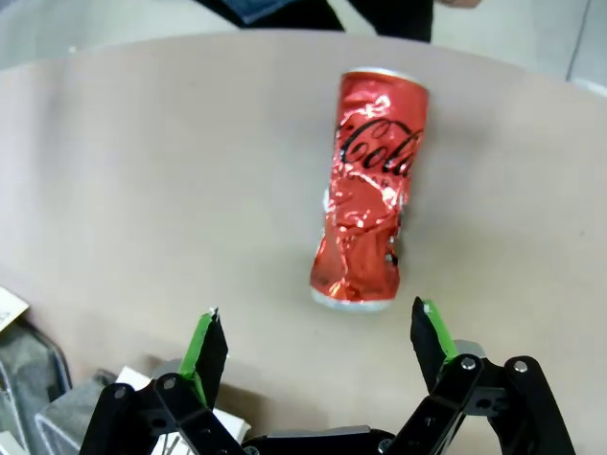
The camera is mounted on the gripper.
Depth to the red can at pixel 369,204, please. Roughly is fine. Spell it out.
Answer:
Eighteen centimetres
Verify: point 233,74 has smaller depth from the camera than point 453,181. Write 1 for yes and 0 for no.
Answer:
0
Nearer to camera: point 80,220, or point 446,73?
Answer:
Point 446,73
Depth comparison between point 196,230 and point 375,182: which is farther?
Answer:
Point 196,230
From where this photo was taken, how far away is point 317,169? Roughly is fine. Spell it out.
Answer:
Twenty-three centimetres
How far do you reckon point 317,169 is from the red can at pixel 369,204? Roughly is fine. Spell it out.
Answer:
Six centimetres
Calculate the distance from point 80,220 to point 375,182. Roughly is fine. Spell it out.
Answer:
Twenty-nine centimetres
